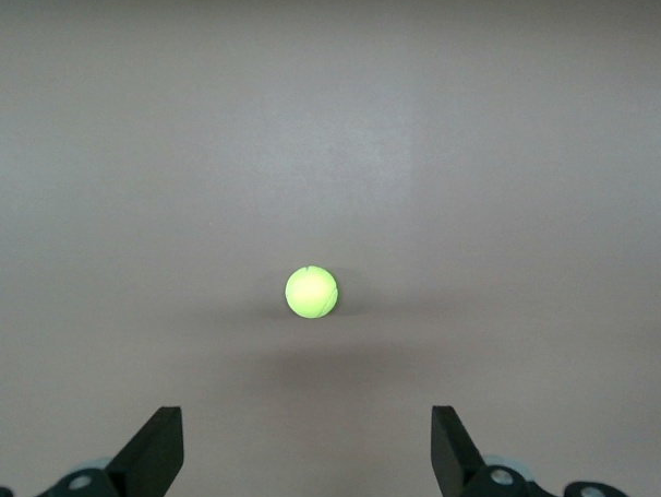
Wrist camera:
please estimate depth for the surface at column 443, row 316
(in metres) 0.542
please estimate depth for the surface at column 555, row 303
(in metres) 0.539
please estimate depth for the surface at column 57, row 247
(in metres) 0.539
please estimate depth for the surface at column 588, row 122
(in metres) 0.517
please estimate depth for the surface at column 383, row 459
(in metres) 0.565
please estimate depth for the surface at column 72, row 401
(in metres) 0.562
How far from the camera would you say the surface at column 492, row 194 is, in metres? 0.525
